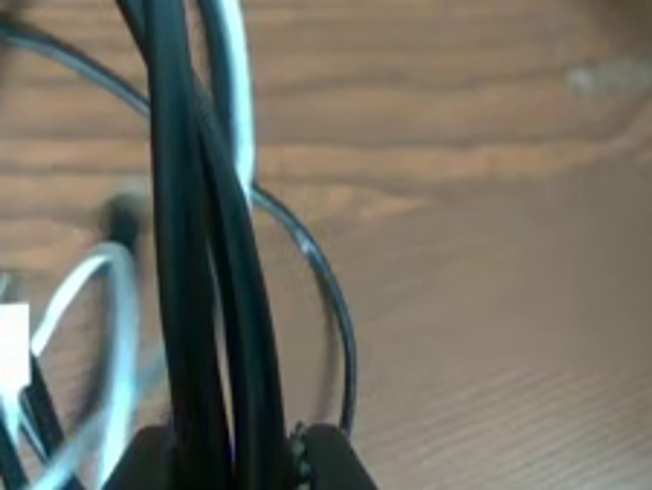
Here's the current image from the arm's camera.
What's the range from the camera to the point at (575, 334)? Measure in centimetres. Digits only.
45.4
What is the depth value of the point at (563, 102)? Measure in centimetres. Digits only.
45.2
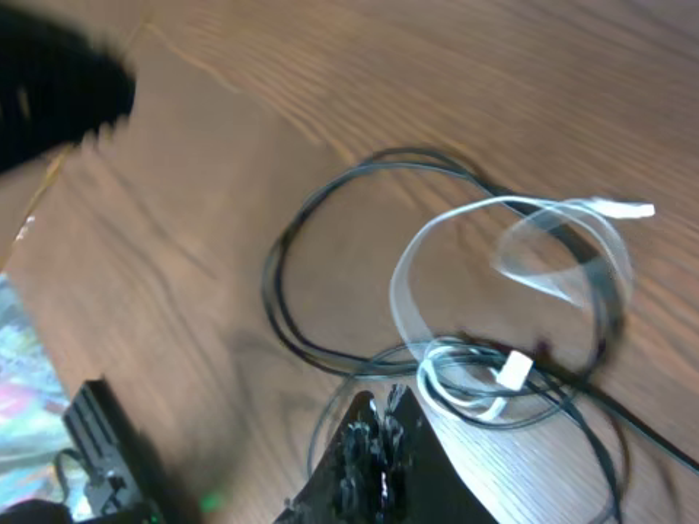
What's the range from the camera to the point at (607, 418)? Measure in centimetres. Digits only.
30.8
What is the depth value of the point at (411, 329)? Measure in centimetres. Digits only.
39.5
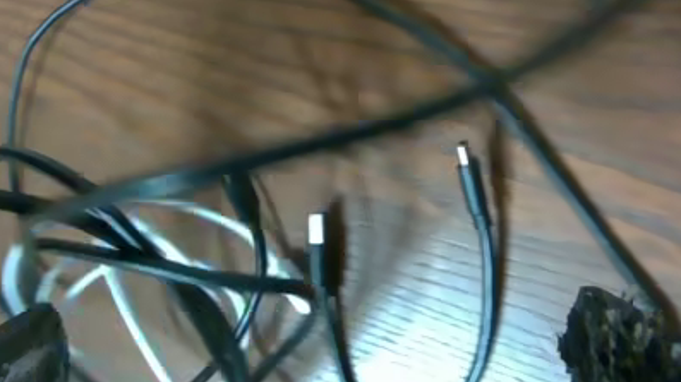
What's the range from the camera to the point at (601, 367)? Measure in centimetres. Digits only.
8.8
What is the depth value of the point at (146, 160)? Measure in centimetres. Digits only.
28.4
